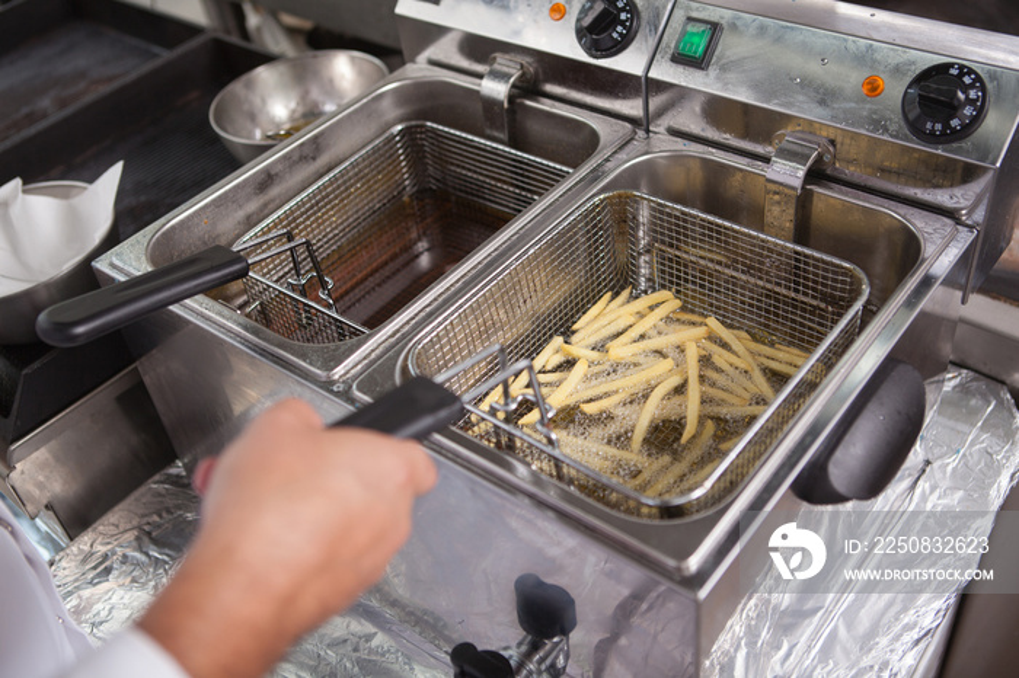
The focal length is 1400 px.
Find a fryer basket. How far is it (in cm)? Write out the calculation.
Position in the image: (652, 265)
Opposite edges: (412, 344), (862, 304)
Span in pixels = sqrt((862 - 412)^2 + (344 - 304)^2) = 452 px
Real span ≈ 25.0 cm
Depth = focal length * real span / span in pixels = 1400 * 25.0 / 452 = 77.4 cm
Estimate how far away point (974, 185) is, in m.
0.719
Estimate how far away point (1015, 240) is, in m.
0.767
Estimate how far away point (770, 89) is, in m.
0.762
